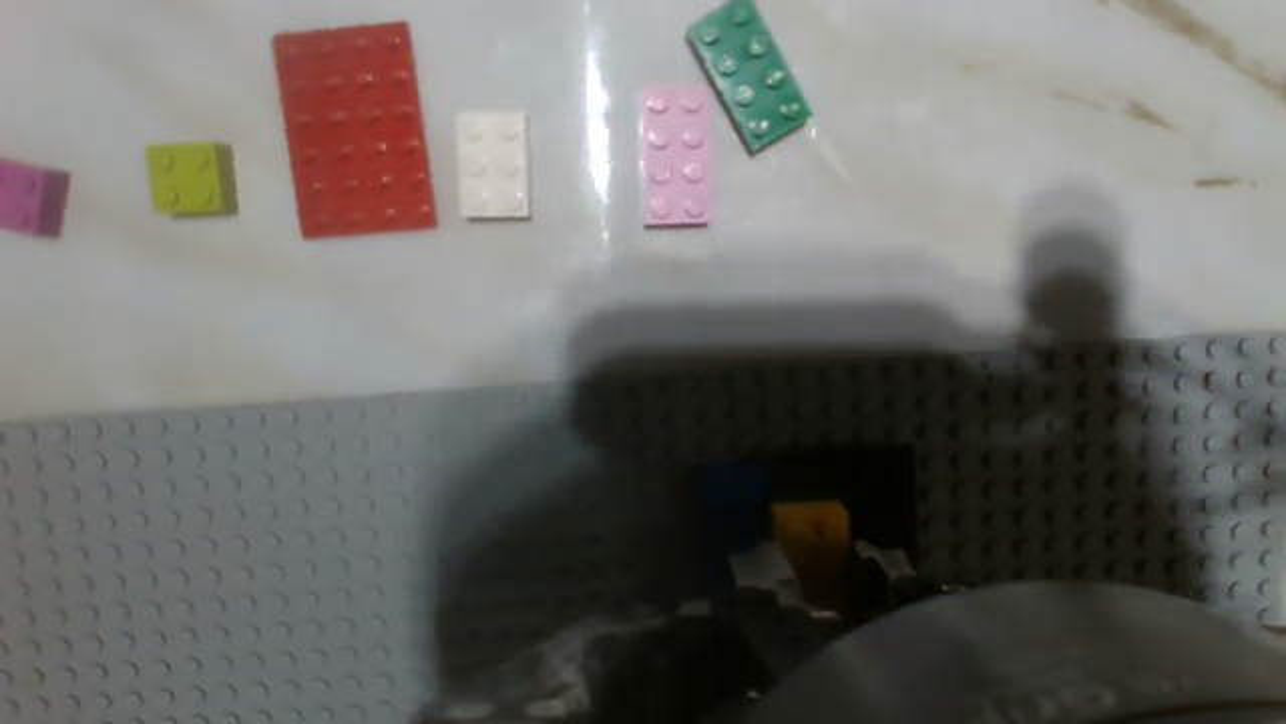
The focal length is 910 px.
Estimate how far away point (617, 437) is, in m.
0.23
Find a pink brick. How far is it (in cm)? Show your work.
Location: (676, 103)
Endpoints: (676, 85), (676, 226)
Span in the image = 226 - 85 = 141 px
Actual span ~ 3.3 cm
Distance = focal length * actual span / span in the image = 910 * 3.3 / 141 = 21.3 cm
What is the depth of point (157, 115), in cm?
21.6
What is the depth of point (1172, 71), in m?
0.22
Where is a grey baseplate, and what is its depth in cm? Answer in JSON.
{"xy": [278, 562], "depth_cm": 23.0}
